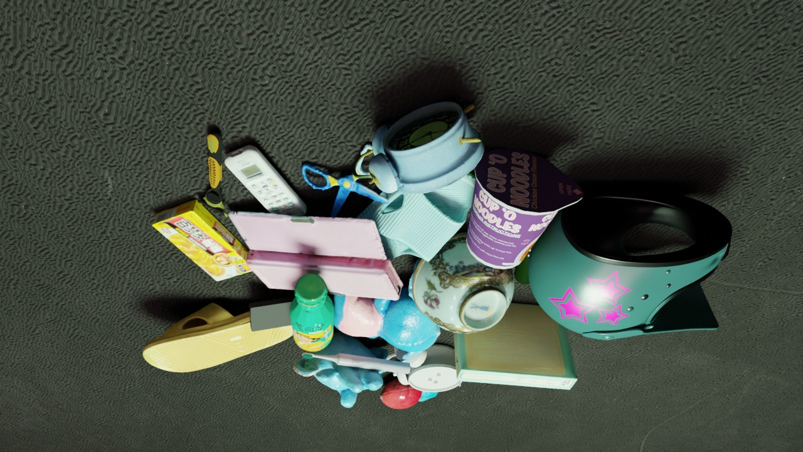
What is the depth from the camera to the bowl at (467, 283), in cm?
85.8
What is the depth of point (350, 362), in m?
0.967
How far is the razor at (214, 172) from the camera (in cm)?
77.2
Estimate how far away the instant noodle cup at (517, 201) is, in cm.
74.7
